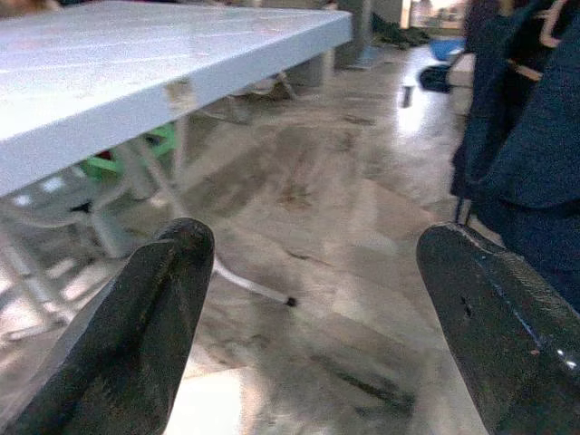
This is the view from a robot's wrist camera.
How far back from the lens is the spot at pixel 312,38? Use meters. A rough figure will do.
0.57 m.

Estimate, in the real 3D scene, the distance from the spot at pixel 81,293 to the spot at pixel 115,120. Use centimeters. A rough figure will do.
86 cm.

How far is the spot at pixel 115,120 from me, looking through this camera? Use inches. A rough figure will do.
14 in.

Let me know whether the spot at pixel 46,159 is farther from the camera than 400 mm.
Nope.

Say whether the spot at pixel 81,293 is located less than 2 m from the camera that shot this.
Yep.

